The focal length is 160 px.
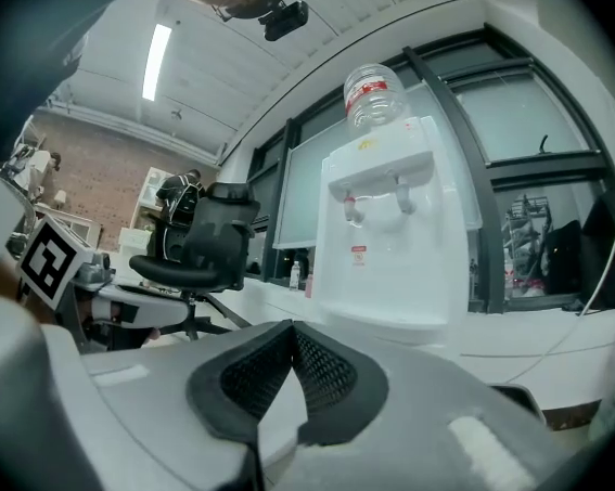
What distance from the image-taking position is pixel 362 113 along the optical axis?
1.342ft

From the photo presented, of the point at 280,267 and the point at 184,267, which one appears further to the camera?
the point at 280,267

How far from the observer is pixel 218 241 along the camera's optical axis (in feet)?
3.255

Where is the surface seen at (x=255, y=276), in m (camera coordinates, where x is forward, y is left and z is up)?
(1.775, 0.584, -0.358)

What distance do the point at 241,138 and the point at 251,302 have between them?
100.31 inches

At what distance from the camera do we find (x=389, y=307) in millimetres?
265

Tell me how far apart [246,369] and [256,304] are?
44.77 inches

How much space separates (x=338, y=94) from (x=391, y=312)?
216.1cm

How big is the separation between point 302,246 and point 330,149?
0.936 metres

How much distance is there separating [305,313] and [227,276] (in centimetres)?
42.3

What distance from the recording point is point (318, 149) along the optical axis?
1.493 metres

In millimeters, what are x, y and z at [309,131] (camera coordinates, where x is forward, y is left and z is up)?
(1748, -44, 1378)

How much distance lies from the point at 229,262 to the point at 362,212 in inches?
33.50

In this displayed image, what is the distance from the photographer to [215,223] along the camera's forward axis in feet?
3.406

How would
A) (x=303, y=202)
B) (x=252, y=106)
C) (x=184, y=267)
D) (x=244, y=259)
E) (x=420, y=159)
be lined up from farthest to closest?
(x=252, y=106) → (x=303, y=202) → (x=244, y=259) → (x=184, y=267) → (x=420, y=159)

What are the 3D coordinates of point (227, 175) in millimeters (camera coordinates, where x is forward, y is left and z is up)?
(2400, 1320, 1174)

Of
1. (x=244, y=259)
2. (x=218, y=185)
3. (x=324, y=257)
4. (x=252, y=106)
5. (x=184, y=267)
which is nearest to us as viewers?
(x=324, y=257)

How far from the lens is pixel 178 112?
1503 mm

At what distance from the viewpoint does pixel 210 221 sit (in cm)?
103.6

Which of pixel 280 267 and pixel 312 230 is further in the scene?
pixel 280 267

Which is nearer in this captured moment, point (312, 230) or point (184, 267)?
point (184, 267)

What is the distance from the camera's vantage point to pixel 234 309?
127.9 centimetres

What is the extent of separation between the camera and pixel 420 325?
194mm
